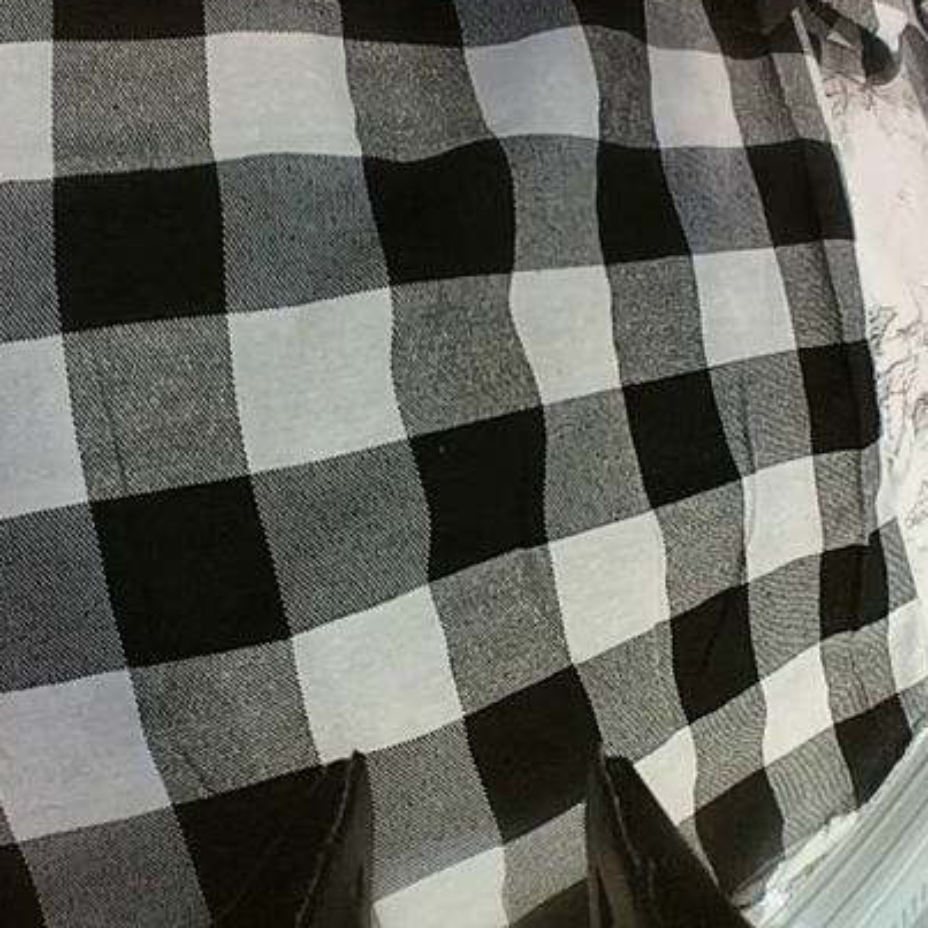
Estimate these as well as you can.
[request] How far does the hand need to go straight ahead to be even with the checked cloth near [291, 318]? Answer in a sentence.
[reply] The fingertips would draw level with the checked cloth near [291, 318] after a forward move of 11.1 cm.
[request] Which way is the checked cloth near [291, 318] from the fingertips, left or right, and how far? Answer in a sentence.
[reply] The off-center distance of the checked cloth near [291, 318] from the gripper centerline is 4.5 cm to the left.
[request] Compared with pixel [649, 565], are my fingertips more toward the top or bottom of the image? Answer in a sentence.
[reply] The fingertips are nearer the bottom of the image than pixel [649, 565].
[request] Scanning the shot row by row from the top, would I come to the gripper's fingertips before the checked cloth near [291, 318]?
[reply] No.
